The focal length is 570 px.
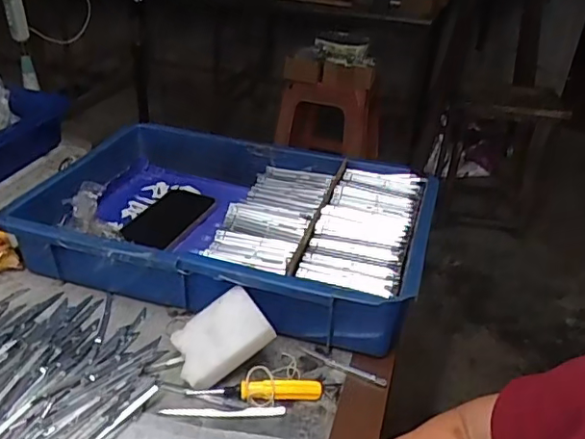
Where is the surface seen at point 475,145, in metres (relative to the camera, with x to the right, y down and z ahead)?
(0.585, -0.235, 1.824)

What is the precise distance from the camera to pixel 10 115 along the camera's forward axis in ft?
2.540

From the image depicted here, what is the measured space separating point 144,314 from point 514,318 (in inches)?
46.29

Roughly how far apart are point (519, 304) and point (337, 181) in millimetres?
1048

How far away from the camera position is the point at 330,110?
1.730 m

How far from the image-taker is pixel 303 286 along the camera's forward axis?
1.637ft

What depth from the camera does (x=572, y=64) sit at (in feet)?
5.761

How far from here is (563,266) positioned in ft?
5.786

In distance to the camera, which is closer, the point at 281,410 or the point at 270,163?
the point at 281,410

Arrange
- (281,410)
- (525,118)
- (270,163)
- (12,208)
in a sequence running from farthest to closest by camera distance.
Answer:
(525,118) → (270,163) → (12,208) → (281,410)

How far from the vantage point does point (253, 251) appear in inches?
23.16

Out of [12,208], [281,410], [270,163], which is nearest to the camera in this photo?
[281,410]

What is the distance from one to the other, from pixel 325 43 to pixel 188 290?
3.926 ft

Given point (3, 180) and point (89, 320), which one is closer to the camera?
point (89, 320)

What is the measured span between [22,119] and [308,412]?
1.955 ft

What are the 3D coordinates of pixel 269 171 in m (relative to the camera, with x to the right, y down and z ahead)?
(-0.029, -0.061, 0.729)

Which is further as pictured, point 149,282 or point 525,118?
point 525,118

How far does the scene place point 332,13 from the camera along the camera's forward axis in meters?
1.611

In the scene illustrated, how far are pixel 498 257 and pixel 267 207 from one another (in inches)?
48.79

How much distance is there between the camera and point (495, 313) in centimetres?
148.7

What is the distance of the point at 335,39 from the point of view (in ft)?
5.324

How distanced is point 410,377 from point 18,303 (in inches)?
35.19

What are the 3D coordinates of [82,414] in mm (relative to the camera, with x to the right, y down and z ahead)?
(-165, 153, 442)
